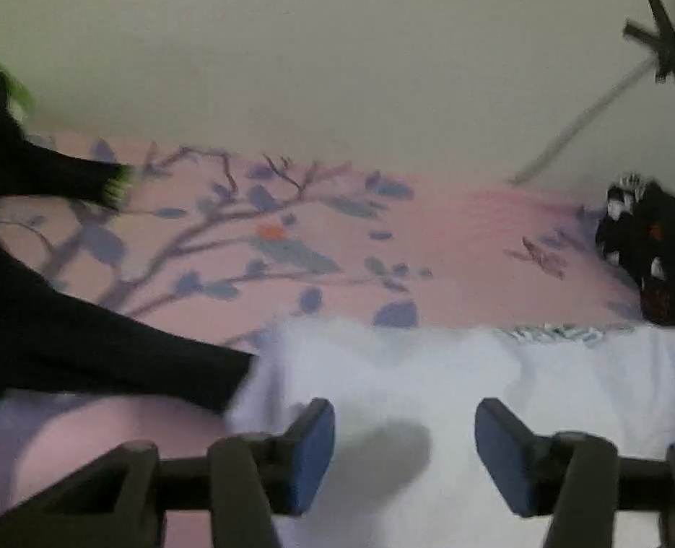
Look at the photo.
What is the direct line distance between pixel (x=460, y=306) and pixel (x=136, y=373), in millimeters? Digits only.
229
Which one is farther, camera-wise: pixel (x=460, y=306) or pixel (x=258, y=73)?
pixel (x=258, y=73)
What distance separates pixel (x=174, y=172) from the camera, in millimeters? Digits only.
438
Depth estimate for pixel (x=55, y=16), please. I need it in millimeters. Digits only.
361
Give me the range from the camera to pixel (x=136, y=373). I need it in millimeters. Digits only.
234
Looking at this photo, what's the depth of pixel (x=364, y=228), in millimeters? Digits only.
440
